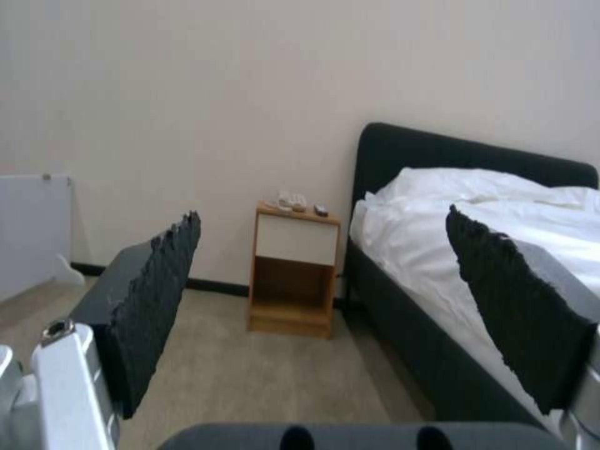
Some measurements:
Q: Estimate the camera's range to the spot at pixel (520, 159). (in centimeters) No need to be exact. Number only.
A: 176
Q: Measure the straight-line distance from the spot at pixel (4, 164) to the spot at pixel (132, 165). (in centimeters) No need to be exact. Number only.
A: 62
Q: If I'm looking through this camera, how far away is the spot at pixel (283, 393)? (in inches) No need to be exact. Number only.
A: 42
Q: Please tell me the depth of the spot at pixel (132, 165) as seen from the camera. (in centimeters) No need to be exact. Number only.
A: 161
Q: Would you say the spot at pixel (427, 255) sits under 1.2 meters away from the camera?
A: yes
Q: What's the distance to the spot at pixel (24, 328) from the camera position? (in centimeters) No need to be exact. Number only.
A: 115
